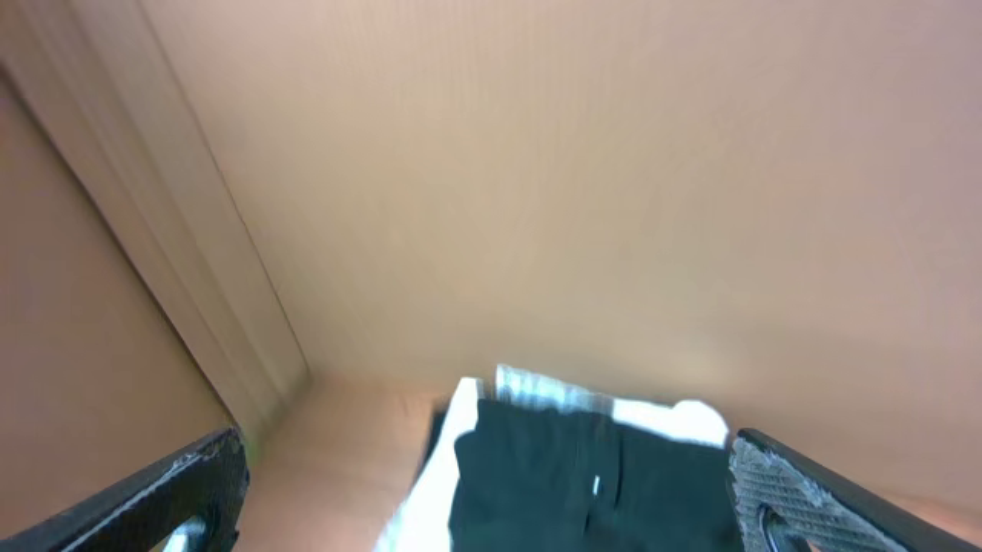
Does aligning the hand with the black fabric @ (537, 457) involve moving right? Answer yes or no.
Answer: Yes.
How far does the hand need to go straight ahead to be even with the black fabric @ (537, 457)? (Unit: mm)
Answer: 167
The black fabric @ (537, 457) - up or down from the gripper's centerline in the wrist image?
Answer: down
